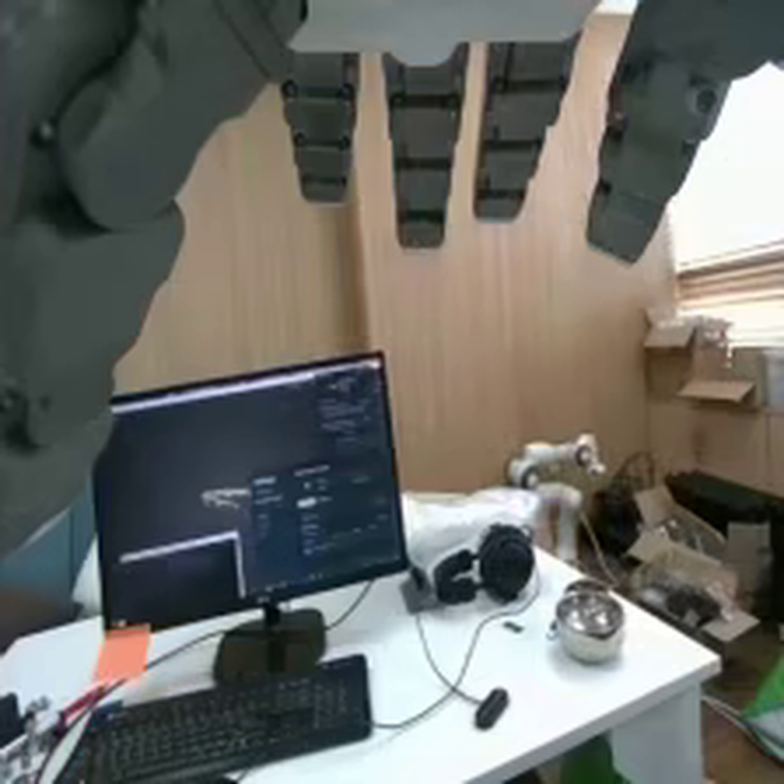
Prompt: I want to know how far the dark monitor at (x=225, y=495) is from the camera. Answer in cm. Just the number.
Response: 87.6

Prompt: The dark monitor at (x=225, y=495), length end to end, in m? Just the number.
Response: 0.527

